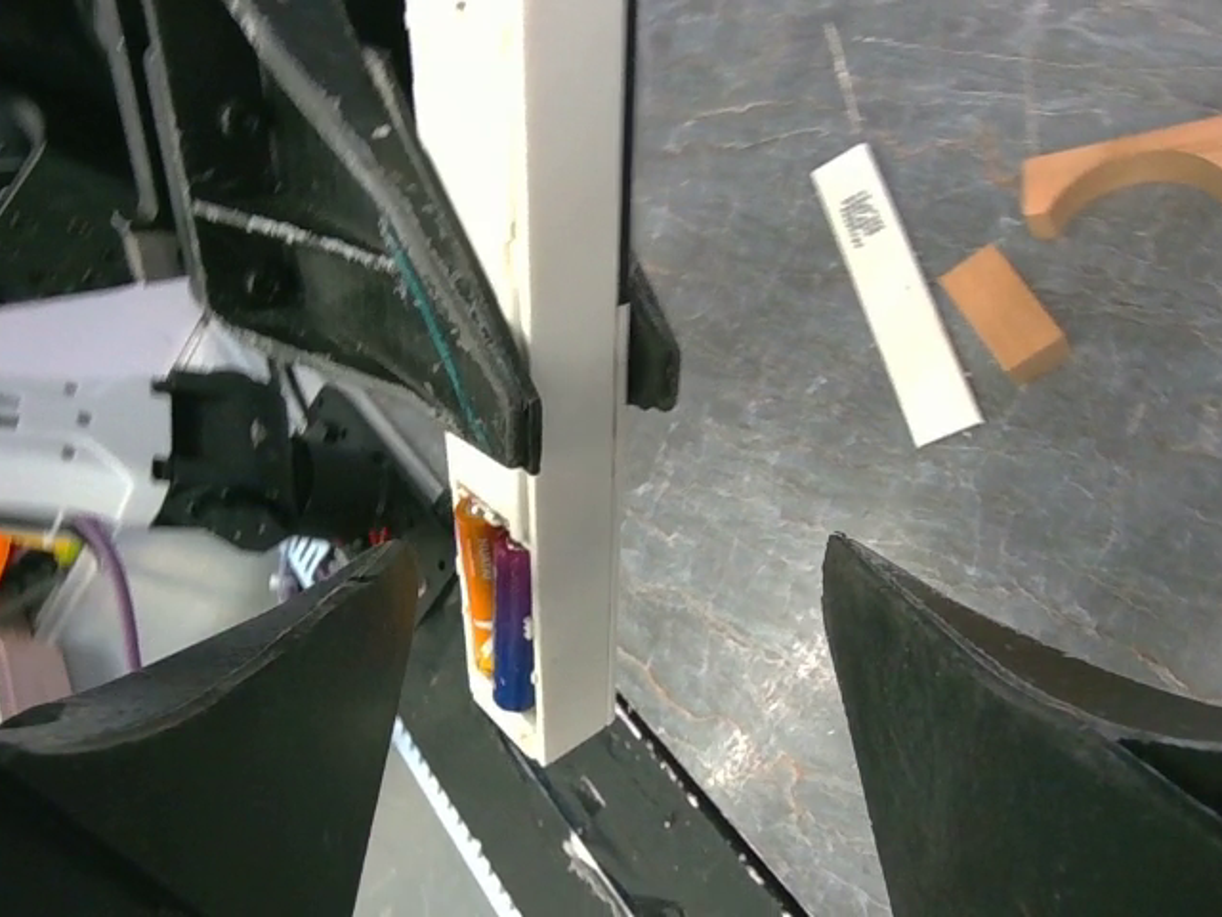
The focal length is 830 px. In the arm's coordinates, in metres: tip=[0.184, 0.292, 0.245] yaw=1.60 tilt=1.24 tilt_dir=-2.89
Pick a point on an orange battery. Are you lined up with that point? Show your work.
Orange battery: pixel (474, 526)
Where the gripper would land if it went straight down: (616, 555)
Gap right in the picture ~ -0.025 m
Gap up in the picture ~ 0.007 m
Picture right, in the arm's axes = (cos(yaw), sin(yaw)) = (cos(1.60), sin(1.60)) = (-0.029, 1.000)
Picture up, in the arm's axes = (-sin(yaw), cos(yaw)) = (-1.000, -0.029)
Move = gap right * picture right + gap up * picture up = -0.025 * (-0.029, 1.000) + 0.007 * (-1.000, -0.029) = (-0.006, -0.025) m
Goal = tip + move = (0.184, 0.292) + (-0.006, -0.025) = (0.178, 0.267) m
Distance to move = sqrt((-0.006)**2 + (-0.025)**2) = 0.026 m
Lined up (within 0.02 m)? 0.026 >= 0.02, so no
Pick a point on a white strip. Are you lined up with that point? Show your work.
White strip: pixel (873, 239)
Where the gripper would land if it went straight down: (616, 555)
Gap right in the picture ~ -0.006 m, after correcting for the viewing angle (in raw pixels, the point is right of the landing spot)
Gap up in the picture ~ 0.180 m
Picture right, in the arm's axes = (cos(yaw), sin(yaw)) = (cos(1.60), sin(1.60)) = (-0.029, 1.000)
Picture up, in the arm's axes = (-sin(yaw), cos(yaw)) = (-1.000, -0.029)
Move = gap right * picture right + gap up * picture up = -0.006 * (-0.029, 1.000) + 0.180 * (-1.000, -0.029) = (-0.180, -0.011) m
Goal = tip + move = (0.184, 0.292) + (-0.180, -0.011) = (0.004, 0.281) m
Distance to move = sqrt((-0.180)**2 + (-0.011)**2) = 0.180 m
Lined up (within 0.02 m)? 0.180 >= 0.02, so no
